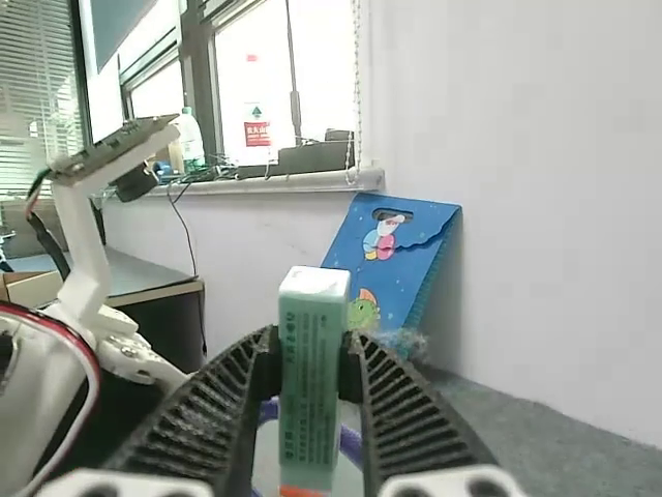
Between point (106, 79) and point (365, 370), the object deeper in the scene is point (106, 79).
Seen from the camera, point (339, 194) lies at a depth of 725 millimeters.
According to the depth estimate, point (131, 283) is 1184 millimeters from the camera.
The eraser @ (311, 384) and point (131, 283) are 1181 millimeters apart.
